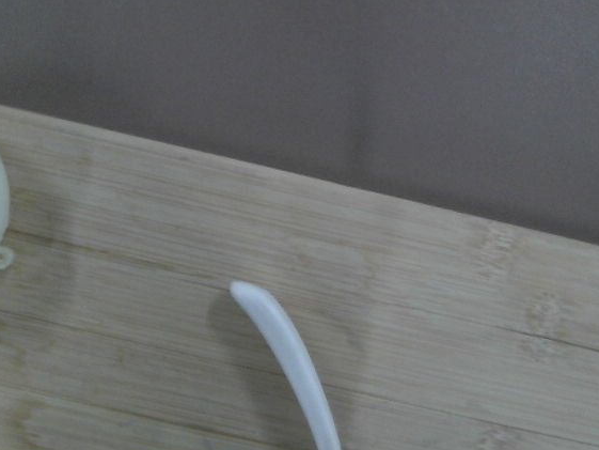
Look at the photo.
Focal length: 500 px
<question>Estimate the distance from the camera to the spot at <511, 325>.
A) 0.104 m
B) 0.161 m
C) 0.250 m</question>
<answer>B) 0.161 m</answer>
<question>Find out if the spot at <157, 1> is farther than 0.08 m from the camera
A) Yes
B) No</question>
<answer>A) Yes</answer>
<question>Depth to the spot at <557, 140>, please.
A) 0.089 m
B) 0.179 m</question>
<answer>B) 0.179 m</answer>
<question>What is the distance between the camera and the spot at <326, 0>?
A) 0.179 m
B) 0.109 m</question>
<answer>A) 0.179 m</answer>
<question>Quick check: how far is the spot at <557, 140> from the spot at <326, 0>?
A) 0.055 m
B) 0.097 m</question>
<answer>B) 0.097 m</answer>
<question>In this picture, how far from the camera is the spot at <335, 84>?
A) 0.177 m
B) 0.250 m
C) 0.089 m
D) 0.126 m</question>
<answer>A) 0.177 m</answer>
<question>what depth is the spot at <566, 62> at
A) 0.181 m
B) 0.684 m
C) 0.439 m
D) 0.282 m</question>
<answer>A) 0.181 m</answer>
